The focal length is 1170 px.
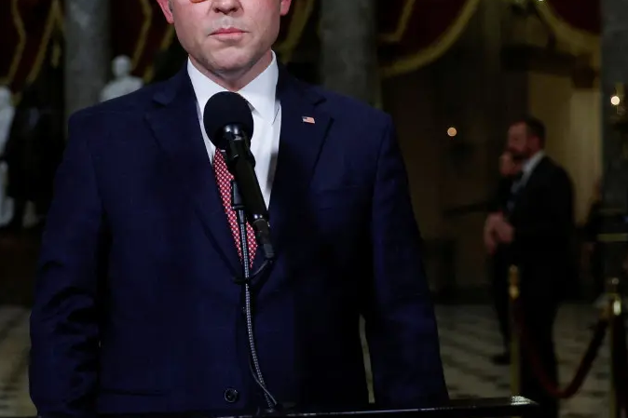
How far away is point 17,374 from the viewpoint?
10312mm

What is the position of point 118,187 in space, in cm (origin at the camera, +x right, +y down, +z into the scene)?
(-33, -4, 198)

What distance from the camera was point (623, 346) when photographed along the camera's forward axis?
17.7 feet

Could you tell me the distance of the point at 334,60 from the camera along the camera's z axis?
15.2m

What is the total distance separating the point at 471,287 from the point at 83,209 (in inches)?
684

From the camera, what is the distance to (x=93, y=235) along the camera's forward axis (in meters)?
1.97

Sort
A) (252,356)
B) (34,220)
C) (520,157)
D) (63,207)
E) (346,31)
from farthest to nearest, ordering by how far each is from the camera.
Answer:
1. (34,220)
2. (346,31)
3. (520,157)
4. (63,207)
5. (252,356)

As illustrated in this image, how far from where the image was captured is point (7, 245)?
59.9 ft

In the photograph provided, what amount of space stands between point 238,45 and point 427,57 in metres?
13.8

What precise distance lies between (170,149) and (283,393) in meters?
0.46

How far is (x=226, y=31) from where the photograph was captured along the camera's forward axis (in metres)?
1.91

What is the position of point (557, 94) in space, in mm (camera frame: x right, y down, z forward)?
(4240, -1994, 20635)

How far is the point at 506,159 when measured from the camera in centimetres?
920

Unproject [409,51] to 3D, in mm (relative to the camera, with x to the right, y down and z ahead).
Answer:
(1259, -2078, 15586)

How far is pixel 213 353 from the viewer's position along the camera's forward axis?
190 cm

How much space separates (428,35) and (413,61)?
393 millimetres

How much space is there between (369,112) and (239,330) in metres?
0.47

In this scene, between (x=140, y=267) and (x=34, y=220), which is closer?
(x=140, y=267)

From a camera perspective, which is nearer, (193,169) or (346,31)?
(193,169)

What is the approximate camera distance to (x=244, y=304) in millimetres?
1793

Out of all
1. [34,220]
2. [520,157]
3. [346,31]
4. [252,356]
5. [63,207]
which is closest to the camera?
[252,356]

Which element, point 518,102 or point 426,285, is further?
point 518,102

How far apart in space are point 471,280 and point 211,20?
57.5ft
